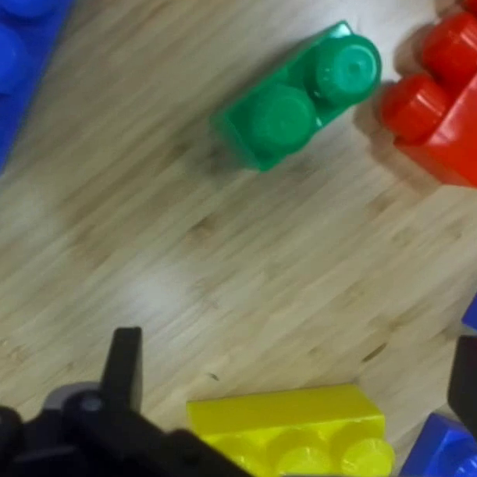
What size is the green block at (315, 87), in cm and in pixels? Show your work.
Physical span: about 6.7 cm
Opposite edges: (234, 150), (372, 43)
Apparent span = sqrt((372 - 234)^2 + (150 - 43)^2) = 175 px
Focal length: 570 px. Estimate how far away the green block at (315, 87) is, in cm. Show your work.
Distance = focal length * physical span / apparent span = 570 * 6.7 / 175 = 21.8 cm
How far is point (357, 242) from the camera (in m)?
0.301
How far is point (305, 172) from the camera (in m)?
0.287
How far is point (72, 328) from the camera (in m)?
0.292
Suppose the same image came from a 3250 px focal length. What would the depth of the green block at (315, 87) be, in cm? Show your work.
Distance = focal length * physical span / apparent span = 3250 * 6.7 / 175 = 124.4 cm
